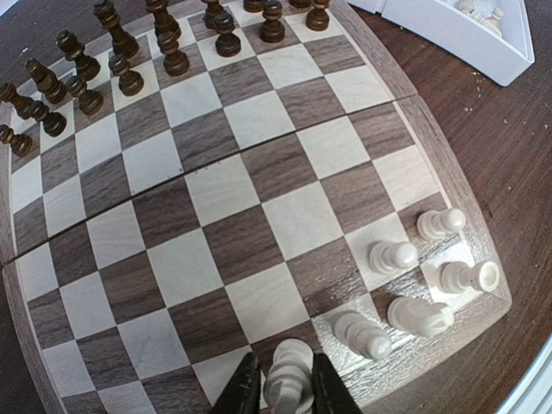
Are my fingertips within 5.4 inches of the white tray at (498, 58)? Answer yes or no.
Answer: No.
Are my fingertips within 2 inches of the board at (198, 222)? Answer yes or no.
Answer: No.
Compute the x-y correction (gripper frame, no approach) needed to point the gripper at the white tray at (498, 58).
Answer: 7.0 inches right; 5.3 inches up.
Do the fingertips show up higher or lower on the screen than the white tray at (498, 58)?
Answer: Lower.
